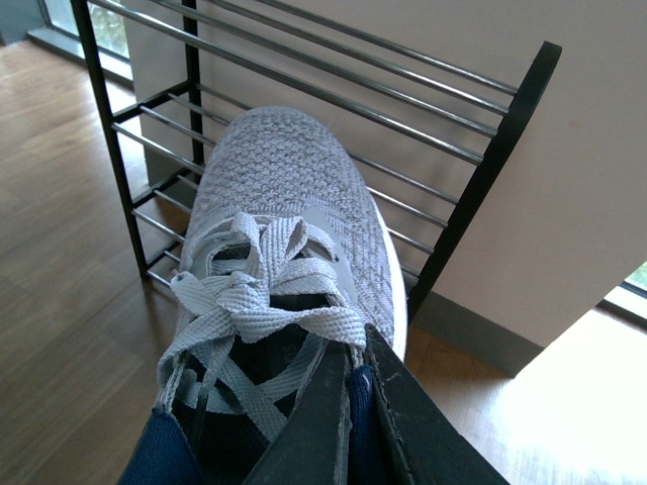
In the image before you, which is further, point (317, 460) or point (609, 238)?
point (609, 238)

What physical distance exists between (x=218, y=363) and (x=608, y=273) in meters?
0.63

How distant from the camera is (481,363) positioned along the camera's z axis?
2.702ft

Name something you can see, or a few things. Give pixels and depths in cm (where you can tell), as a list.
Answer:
- grey skirting board (475, 338)
- rack (487, 163): 35.3 cm

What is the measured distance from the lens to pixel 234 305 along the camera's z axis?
0.302ft

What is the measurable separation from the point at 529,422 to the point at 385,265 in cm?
78.2

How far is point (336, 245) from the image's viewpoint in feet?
0.45

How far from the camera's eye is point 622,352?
0.90 meters

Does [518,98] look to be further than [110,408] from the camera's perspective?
No

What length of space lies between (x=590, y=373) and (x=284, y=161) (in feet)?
3.12

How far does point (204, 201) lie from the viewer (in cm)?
16.0

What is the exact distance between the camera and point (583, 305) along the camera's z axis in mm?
622

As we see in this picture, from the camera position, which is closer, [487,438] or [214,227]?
[214,227]

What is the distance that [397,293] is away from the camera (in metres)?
0.15

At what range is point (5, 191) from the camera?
96.4cm

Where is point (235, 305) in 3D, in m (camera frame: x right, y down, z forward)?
(-0.020, 0.013, 0.092)

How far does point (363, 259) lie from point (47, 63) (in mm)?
1705

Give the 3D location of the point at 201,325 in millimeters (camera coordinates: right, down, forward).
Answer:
(-29, 19, 95)
